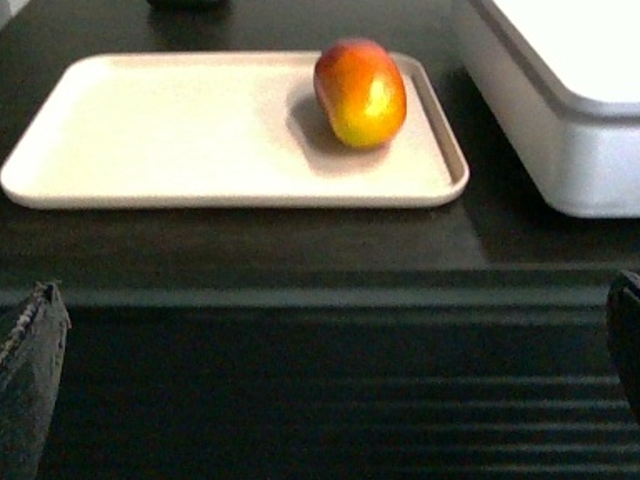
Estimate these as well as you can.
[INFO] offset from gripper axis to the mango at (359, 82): right: 5.2 cm, then down: 12.2 cm
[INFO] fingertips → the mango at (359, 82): 36.7 cm
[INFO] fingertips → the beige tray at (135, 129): 42.3 cm
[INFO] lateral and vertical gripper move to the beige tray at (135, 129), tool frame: left: 10.9 cm, then down: 17.3 cm
